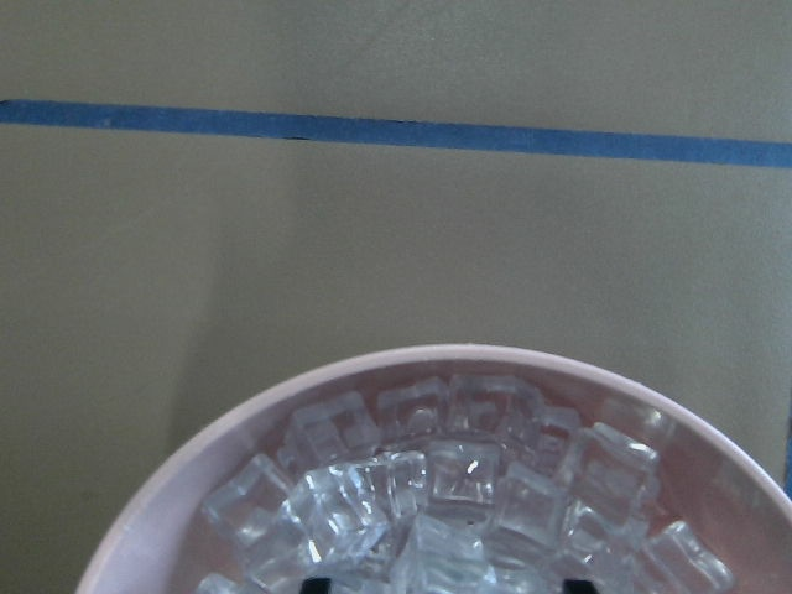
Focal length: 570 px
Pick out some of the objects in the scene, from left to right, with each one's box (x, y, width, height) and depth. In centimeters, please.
- blue tape strip: [0, 100, 792, 68], 23.2 cm
- pink bowl: [78, 344, 714, 250], 16.6 cm
- clear plastic ice cube: [202, 454, 91, 94], 18.4 cm
- clear plastic ice cube: [240, 502, 82, 92], 17.7 cm
- clear plastic ice cube: [277, 391, 104, 85], 18.2 cm
- clear plastic ice cube: [283, 468, 106, 95], 17.2 cm
- clear plastic ice cube: [377, 377, 71, 67], 18.7 cm
- clear plastic ice cube: [390, 515, 105, 79], 17.6 cm
- clear plastic ice cube: [427, 441, 73, 82], 18.1 cm
- clear plastic ice cube: [447, 375, 95, 69], 18.3 cm
- clear plastic ice cube: [484, 462, 84, 106], 17.7 cm
- clear plastic ice cube: [532, 406, 48, 70], 17.7 cm
- clear plastic ice cube: [558, 423, 100, 102], 17.3 cm
- clear plastic ice cube: [562, 500, 86, 58], 17.6 cm
- clear plastic ice cube: [636, 521, 99, 73], 17.6 cm

